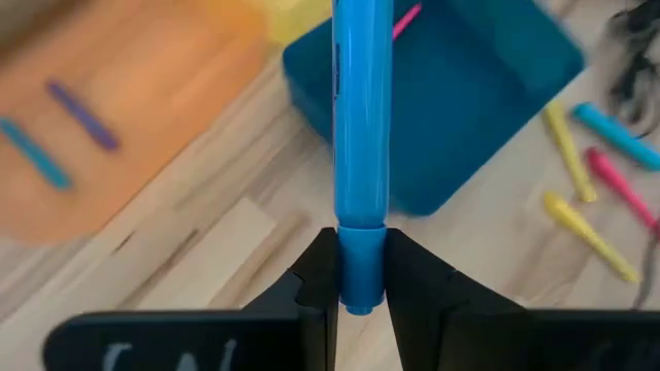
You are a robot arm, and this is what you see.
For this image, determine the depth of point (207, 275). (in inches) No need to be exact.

About 12 in from the camera.

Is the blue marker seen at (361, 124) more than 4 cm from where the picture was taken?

Yes.

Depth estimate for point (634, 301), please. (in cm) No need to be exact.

The depth is 36 cm.

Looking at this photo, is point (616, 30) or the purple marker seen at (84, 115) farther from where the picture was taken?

Point (616, 30), by depth.

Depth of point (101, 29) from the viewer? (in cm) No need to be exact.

Depth: 32 cm.

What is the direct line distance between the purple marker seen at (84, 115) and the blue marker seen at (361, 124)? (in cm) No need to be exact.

~32 cm

